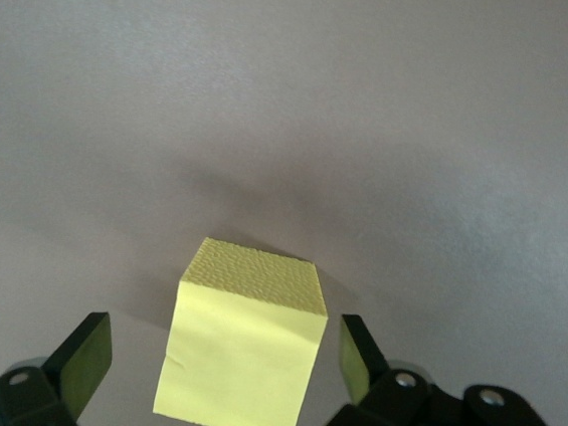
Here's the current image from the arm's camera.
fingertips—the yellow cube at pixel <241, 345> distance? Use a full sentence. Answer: The gap between the jaw tips and the yellow cube at pixel <241, 345> is about 1.0 cm.
